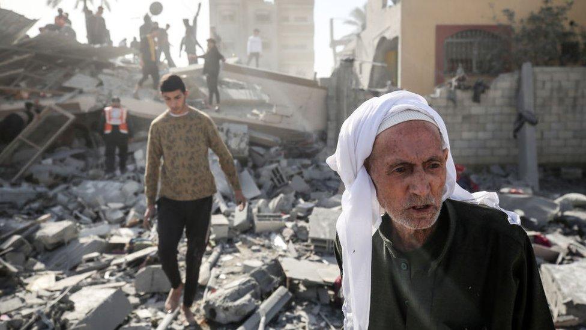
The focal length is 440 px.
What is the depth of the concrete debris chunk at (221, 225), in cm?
612.5
